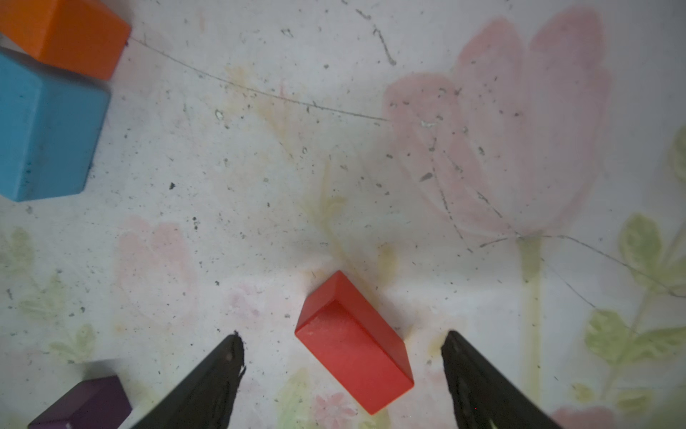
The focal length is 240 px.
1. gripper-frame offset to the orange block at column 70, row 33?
Left: 11.4 cm, then up: 10.5 cm, then forward: 5.8 cm.
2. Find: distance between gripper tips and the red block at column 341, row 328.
1.8 cm.
